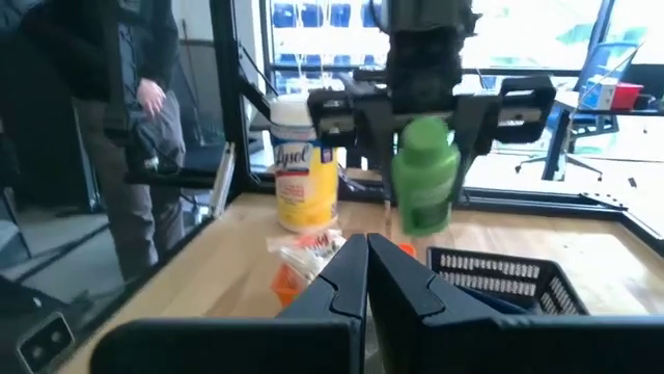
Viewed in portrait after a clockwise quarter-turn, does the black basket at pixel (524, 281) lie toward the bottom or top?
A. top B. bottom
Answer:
B.
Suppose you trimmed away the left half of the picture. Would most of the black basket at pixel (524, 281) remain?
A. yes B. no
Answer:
A.
